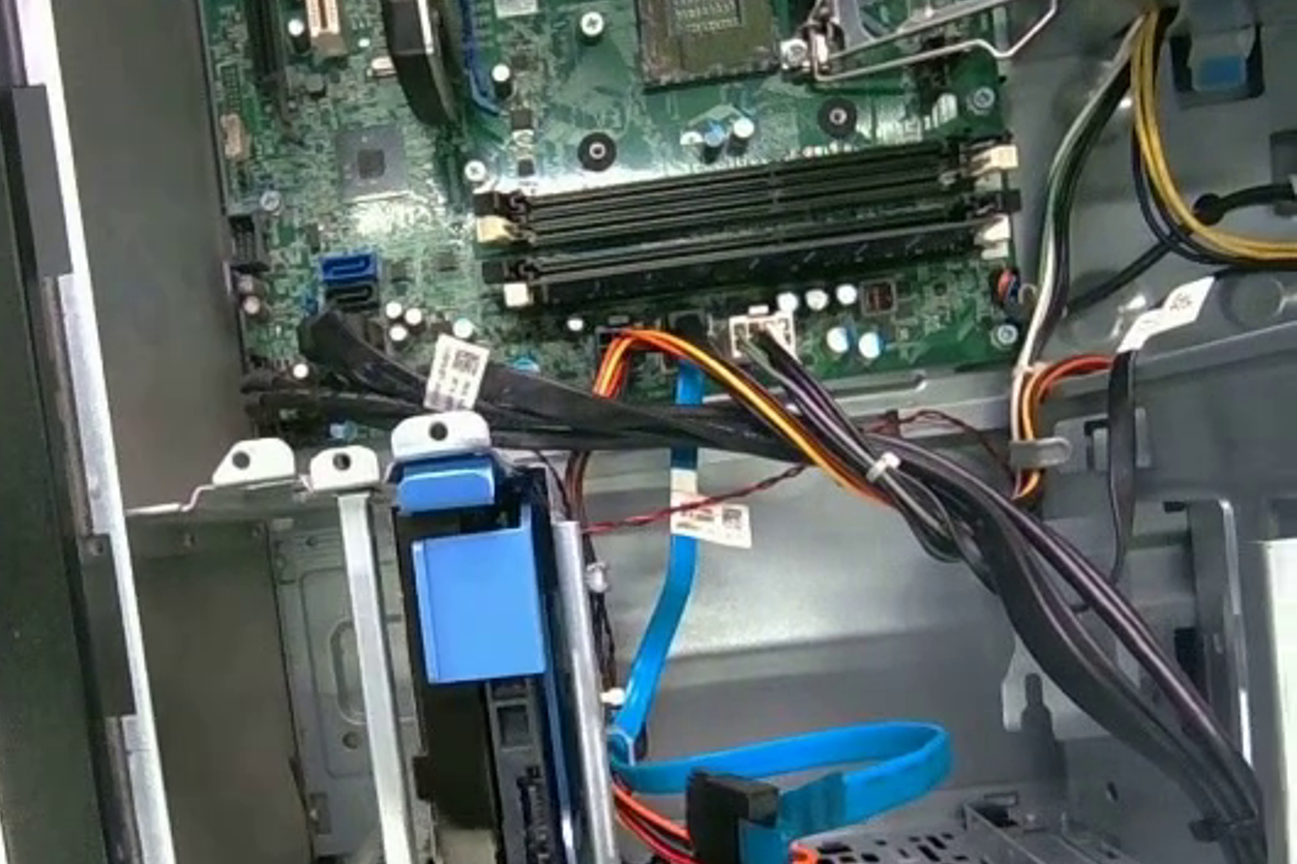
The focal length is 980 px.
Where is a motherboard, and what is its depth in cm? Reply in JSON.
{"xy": [527, 162], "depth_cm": 30.5}
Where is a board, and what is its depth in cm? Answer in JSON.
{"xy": [336, 170], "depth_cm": 30.9}
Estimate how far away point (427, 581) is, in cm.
17.2
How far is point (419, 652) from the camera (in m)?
0.177
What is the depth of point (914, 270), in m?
0.300
